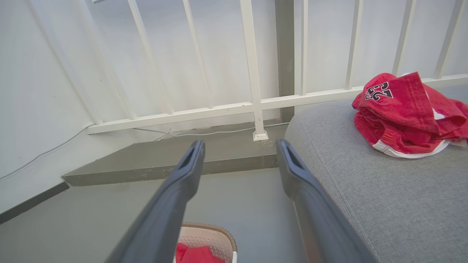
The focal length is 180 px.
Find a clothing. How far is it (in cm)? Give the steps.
Location: (410, 121)
Opposite edges: (409, 74), (411, 158)
Size in the image = √((411 − 409)² + (158 − 74)²) = 84 px
Actual size ≈ 12.7 cm
Depth = focal length × actual size / size in the image = 180 × 12.7 / 84 = 27.2 cm
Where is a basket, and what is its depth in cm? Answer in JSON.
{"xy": [199, 235], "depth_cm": 46.1}
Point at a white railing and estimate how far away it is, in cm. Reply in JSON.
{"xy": [254, 106], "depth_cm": 79.3}
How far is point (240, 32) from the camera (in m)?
0.869
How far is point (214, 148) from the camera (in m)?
0.864
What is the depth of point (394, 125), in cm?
27.5
